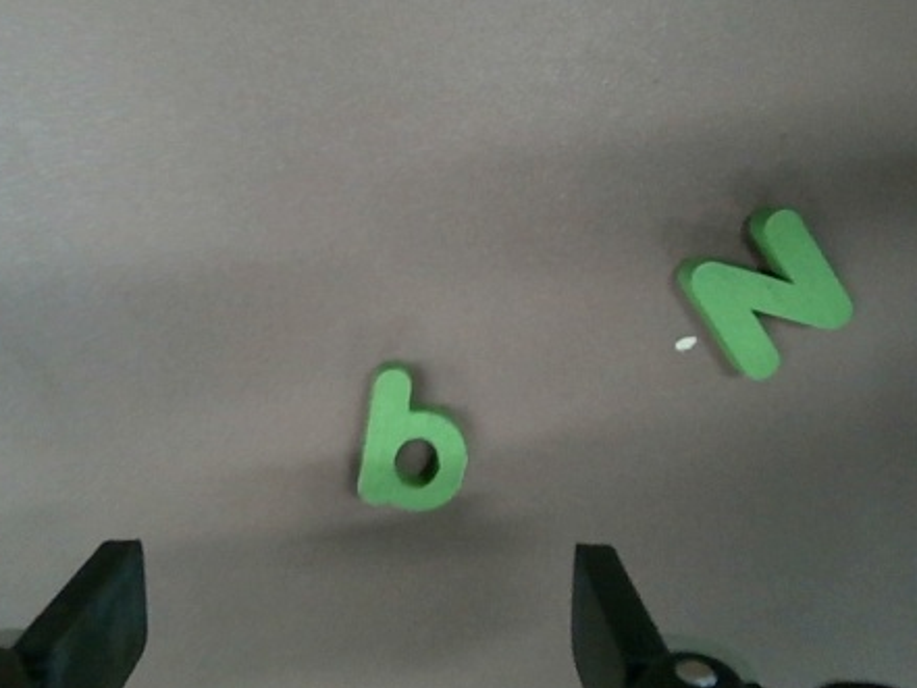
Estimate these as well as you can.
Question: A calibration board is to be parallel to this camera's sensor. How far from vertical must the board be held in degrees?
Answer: Around 76°

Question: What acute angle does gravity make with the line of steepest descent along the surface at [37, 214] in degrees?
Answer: Around 90°

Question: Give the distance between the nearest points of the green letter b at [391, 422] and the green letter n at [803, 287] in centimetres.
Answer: Around 6 centimetres

